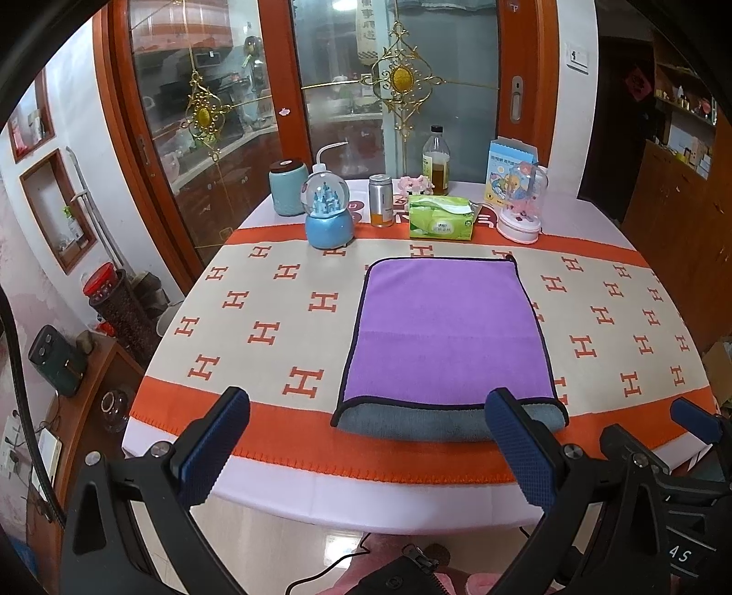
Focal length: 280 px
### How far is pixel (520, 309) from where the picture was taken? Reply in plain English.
Roughly 41.5 cm from the viewpoint.

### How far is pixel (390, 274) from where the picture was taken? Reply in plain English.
Roughly 49.5 cm from the viewpoint.

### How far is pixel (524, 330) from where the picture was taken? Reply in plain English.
Roughly 38.7 cm from the viewpoint.

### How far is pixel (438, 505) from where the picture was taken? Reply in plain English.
Roughly 24.5 cm from the viewpoint.

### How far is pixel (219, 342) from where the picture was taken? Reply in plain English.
Roughly 42.4 cm from the viewpoint.

